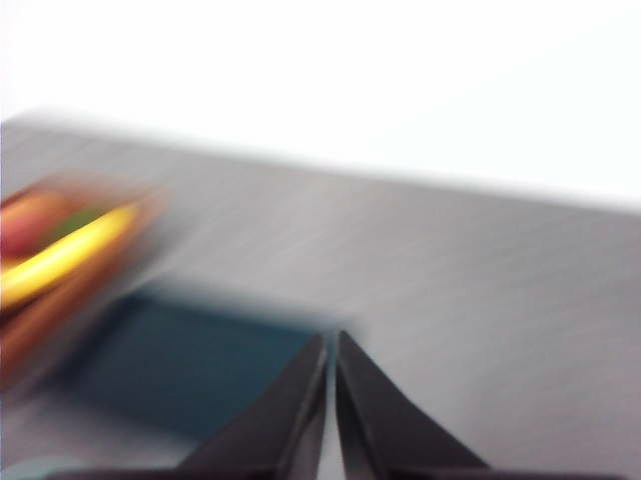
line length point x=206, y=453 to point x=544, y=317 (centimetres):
50.6
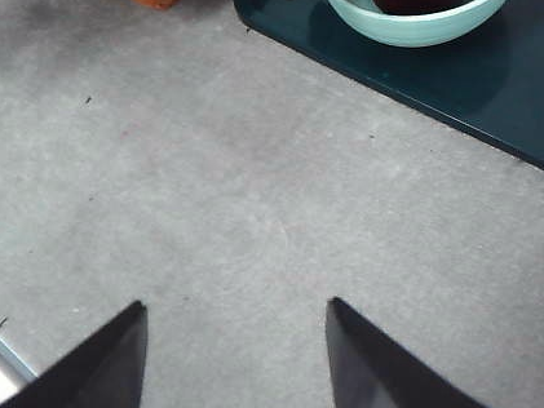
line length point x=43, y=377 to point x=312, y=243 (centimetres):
24.9
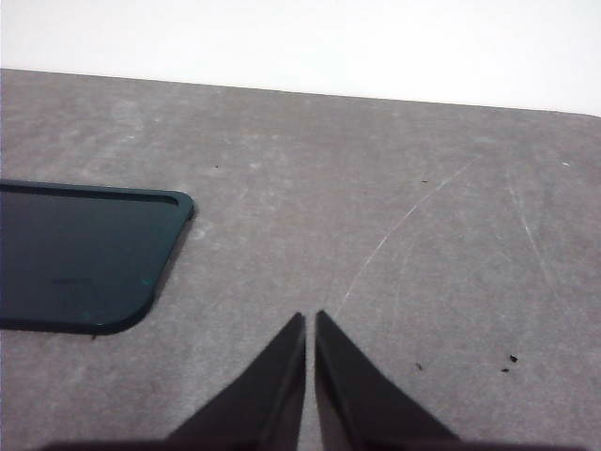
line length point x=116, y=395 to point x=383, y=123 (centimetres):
48.6
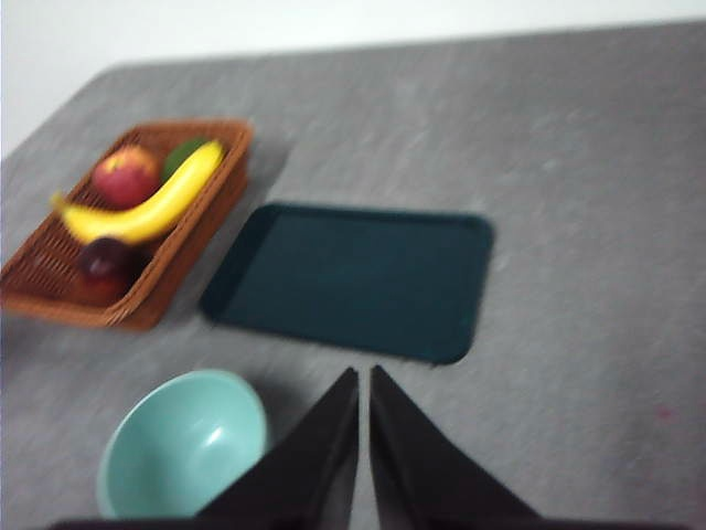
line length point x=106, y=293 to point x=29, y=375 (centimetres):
11.1
